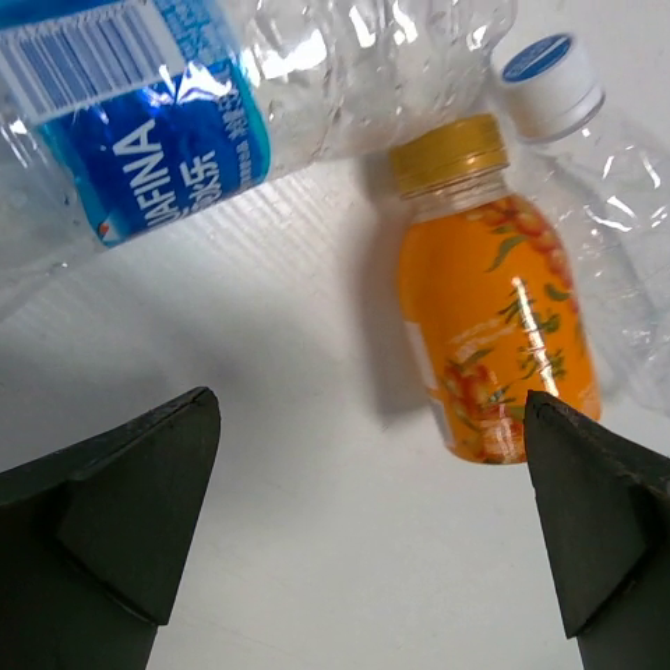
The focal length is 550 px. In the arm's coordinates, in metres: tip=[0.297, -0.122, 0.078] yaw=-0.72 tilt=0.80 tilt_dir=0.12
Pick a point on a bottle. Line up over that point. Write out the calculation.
Bottle: at (485, 282)
Going straight down, the gripper lands at: (271, 337)
Error right in the picture: about 0.049 m
Error up in the picture: about 0.026 m
Picture right, in the arm's axes = (cos(yaw), sin(yaw)) = (cos(-0.72), sin(-0.72)) = (0.752, -0.659)
Picture up, in the arm's axes = (-sin(yaw), cos(yaw)) = (0.659, 0.752)
Move = error right * picture right + error up * picture up = 0.049 * (0.752, -0.659) + 0.026 * (0.659, 0.752) = (0.054, -0.013) m
Goal = tip + move = (0.297, -0.122) + (0.054, -0.013) = (0.351, -0.135) m
Length of the move = sqrt(0.054^2 + (-0.013)^2) = 0.056 m
Lined up already (within 0.02 m)? 0.056 >= 0.02, so no
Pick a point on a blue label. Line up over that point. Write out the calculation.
Blue label: at (134, 90)
Going straight down, the gripper lands at: (271, 337)
Error right in the picture: about -0.048 m
Error up in the picture: about 0.076 m
Picture right, in the arm's axes = (cos(yaw), sin(yaw)) = (cos(-0.72), sin(-0.72)) = (0.752, -0.659)
Picture up, in the arm's axes = (-sin(yaw), cos(yaw)) = (0.659, 0.752)
Move = error right * picture right + error up * picture up = -0.048 * (0.752, -0.659) + 0.076 * (0.659, 0.752) = (0.014, 0.089) m
Goal = tip + move = (0.297, -0.122) + (0.014, 0.089) = (0.311, -0.033) m
Length of the move = sqrt(0.014^2 + 0.089^2) = 0.090 m
Lined up already (within 0.02 m)? 0.090 >= 0.02, so no
